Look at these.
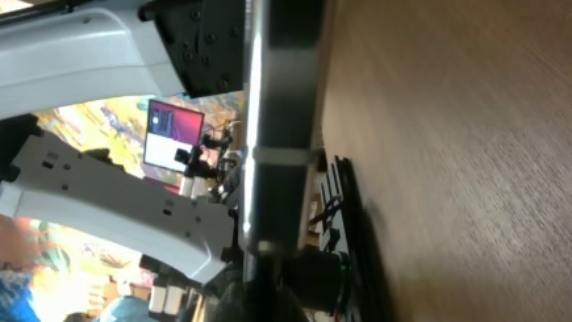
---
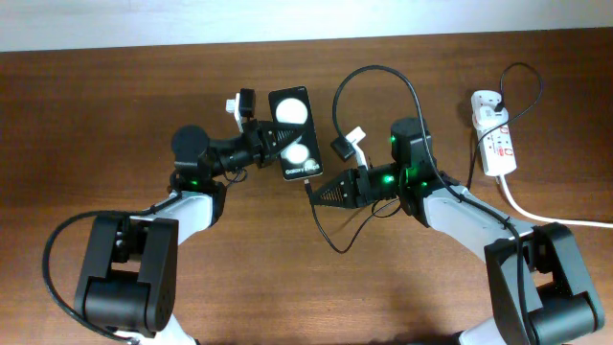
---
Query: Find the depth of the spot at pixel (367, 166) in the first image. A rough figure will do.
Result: around 534 millimeters
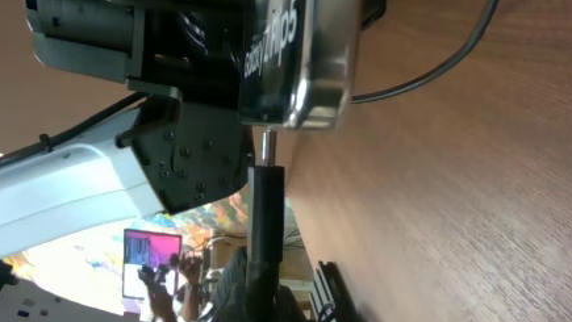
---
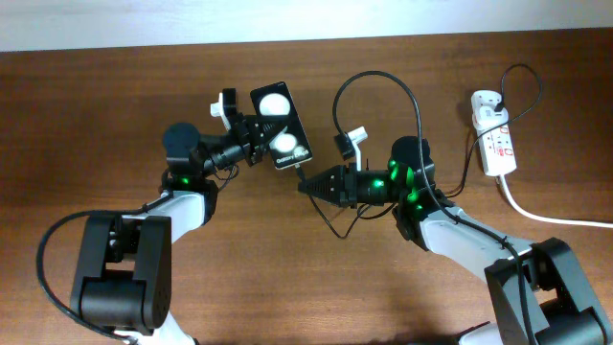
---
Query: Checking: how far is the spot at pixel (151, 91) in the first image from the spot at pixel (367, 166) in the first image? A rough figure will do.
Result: around 340 millimeters
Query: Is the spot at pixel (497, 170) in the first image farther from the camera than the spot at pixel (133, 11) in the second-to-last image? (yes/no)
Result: yes
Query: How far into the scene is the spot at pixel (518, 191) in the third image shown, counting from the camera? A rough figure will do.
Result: around 288 millimeters
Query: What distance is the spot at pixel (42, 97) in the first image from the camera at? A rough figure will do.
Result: around 260 millimeters
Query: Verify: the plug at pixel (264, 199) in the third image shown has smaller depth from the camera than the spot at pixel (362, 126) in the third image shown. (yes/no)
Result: yes
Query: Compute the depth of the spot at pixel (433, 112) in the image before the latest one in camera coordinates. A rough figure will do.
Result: around 399 millimeters
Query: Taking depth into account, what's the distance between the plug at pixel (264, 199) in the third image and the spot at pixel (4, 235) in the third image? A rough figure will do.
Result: around 246 millimeters
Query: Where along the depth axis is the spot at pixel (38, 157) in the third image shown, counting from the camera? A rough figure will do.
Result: around 250 millimeters
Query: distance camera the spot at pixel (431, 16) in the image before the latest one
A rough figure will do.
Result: around 420 millimeters
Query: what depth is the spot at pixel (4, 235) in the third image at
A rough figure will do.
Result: around 261 millimeters
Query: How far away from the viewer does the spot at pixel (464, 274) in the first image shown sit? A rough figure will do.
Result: around 321 millimeters
